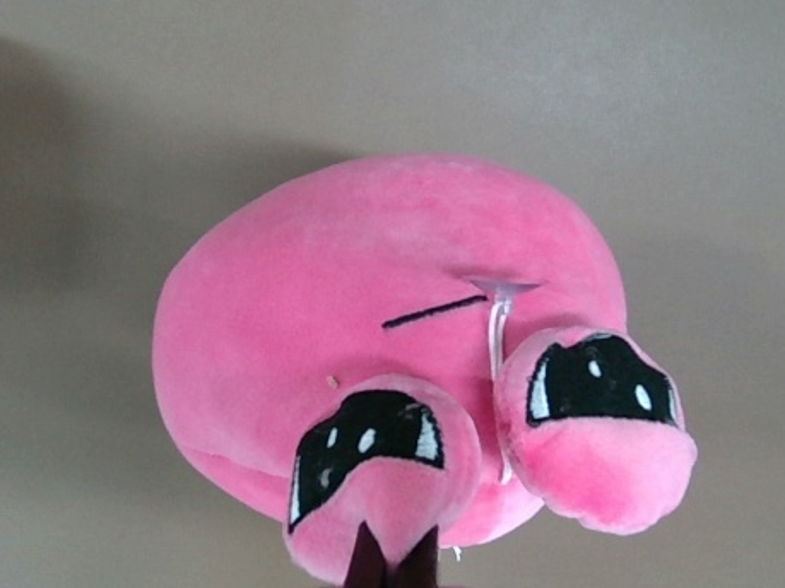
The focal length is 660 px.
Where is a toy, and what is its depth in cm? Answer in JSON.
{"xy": [394, 349], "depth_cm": 19.5}
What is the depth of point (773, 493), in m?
0.567
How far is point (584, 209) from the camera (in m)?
0.490
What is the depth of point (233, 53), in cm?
45.4
